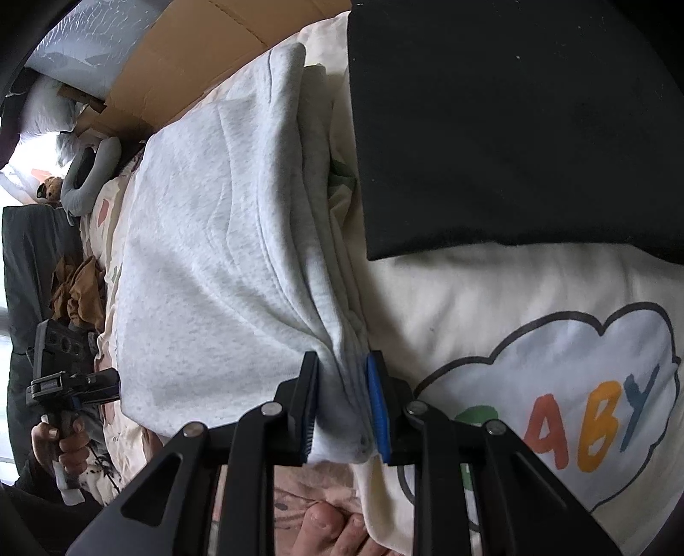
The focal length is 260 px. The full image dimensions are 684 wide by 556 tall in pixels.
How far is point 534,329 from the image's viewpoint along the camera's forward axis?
9.8cm

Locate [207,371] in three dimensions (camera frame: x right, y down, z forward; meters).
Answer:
(-0.085, 0.051, 0.144)

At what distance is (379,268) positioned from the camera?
139 millimetres

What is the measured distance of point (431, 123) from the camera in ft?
0.308

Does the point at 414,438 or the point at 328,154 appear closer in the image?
the point at 414,438

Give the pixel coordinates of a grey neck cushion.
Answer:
(86, 180)

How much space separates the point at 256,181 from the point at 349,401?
13.8 centimetres

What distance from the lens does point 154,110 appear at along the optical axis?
0.434 metres

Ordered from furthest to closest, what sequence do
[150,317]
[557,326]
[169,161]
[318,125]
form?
1. [169,161]
2. [150,317]
3. [318,125]
4. [557,326]

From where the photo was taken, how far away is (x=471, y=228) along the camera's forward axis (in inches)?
3.22

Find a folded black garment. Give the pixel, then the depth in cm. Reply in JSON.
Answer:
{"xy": [513, 128], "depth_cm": 7.6}

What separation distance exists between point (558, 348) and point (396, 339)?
0.085 m

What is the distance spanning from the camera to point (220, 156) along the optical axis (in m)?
0.182

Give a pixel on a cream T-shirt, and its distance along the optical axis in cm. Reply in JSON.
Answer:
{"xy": [492, 300], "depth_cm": 11.1}

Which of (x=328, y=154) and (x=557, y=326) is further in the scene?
(x=328, y=154)

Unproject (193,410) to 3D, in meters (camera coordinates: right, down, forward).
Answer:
(-0.103, 0.083, 0.147)

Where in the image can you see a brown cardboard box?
[193,56]

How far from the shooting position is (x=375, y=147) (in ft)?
0.366

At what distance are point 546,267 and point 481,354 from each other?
0.053 m

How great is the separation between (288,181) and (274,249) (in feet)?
0.129

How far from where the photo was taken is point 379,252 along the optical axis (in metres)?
0.116
